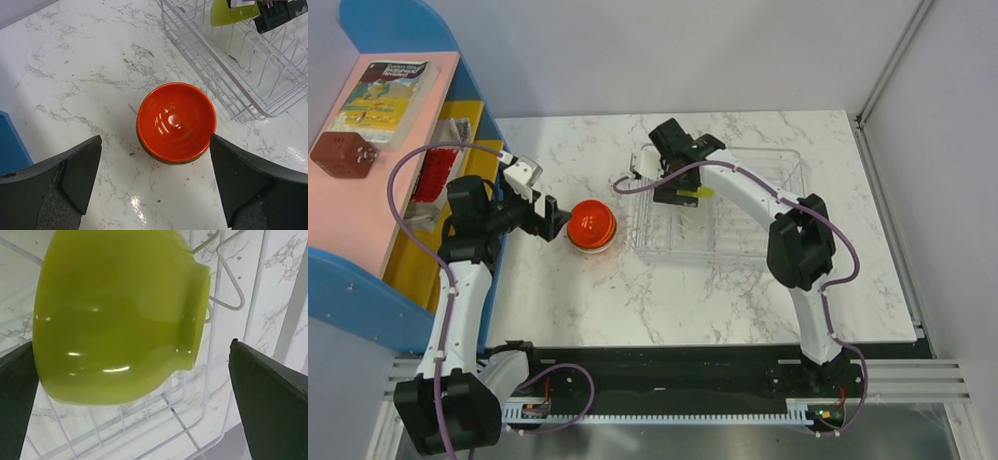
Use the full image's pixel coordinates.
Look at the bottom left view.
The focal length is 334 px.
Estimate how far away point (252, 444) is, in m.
0.119
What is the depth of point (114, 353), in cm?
12.8
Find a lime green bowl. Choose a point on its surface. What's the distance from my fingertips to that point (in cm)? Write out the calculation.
Where the fingertips would meet: pixel (133, 350), depth ≈ 14.9 cm
Lime green bowl: pixel (114, 312), depth ≈ 12.6 cm
Ahead = object depth - fingertip depth = 12.6 - 14.9 = -2.3 cm
Right of the fingertips ≈ -0.7 cm
Down from the fingertips ≈ -1.8 cm
Straight-line distance = sqrt(ahead^2 + right^2 + down^2) = sqrt((-2.3)^2 + (-0.7)^2 + (-1.8)^2) = 3.0 cm
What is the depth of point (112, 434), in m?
0.408
